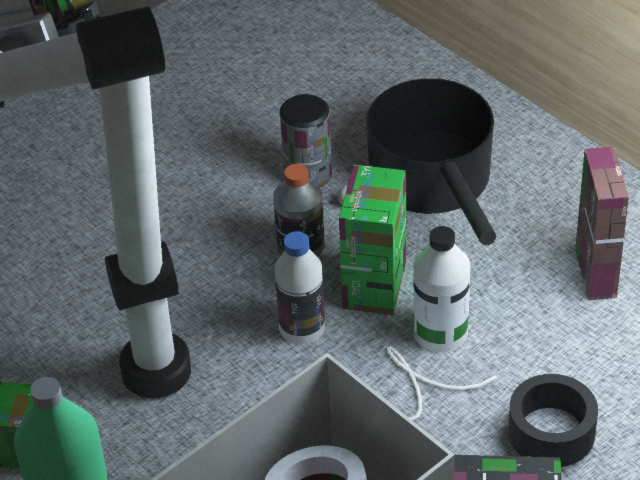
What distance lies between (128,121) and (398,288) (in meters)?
0.605

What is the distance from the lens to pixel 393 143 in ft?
8.256

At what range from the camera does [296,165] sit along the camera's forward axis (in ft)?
7.557

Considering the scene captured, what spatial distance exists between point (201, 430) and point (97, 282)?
289 millimetres

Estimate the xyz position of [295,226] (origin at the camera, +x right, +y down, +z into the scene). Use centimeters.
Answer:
(-3.1, -1.7, 232.1)

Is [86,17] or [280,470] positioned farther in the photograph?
[86,17]

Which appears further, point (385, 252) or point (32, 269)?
point (32, 269)

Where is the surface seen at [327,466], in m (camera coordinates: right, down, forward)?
(0.008, 0.253, 2.019)

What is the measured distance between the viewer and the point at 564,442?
2.087 meters

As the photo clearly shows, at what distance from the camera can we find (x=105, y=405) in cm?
221.1

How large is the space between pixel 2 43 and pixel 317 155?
0.501 meters

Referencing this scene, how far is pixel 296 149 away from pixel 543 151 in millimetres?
352

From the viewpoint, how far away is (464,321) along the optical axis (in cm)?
223.2

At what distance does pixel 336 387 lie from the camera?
205.2 centimetres

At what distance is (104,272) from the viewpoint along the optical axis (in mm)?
2368

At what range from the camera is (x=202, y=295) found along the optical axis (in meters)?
2.333

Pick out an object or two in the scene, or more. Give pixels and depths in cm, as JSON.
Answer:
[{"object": "bottle", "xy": [441, 293], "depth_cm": 217.5}]
